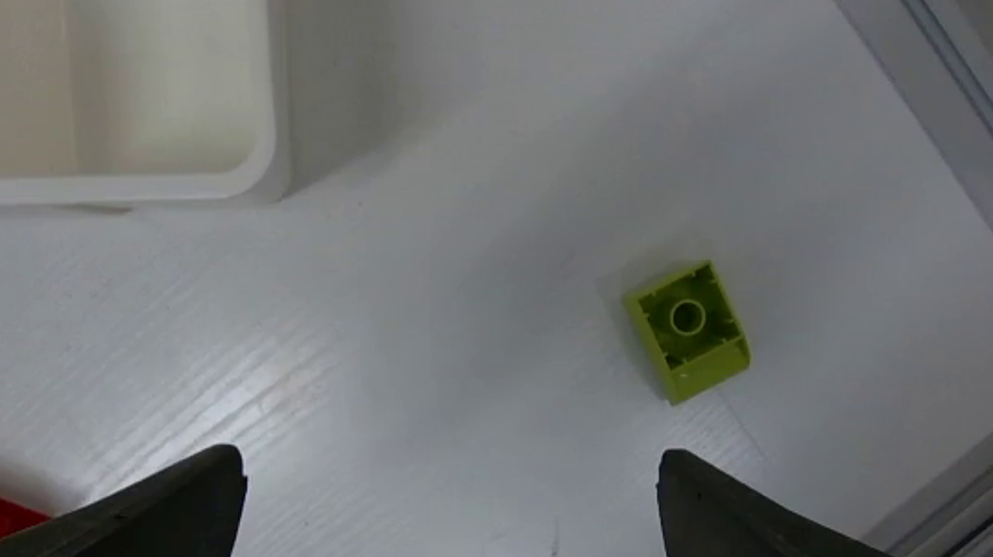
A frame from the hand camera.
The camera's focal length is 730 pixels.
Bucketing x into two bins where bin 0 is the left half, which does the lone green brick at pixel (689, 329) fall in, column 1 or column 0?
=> column 1
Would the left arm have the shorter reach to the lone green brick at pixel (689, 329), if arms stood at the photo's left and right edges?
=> no
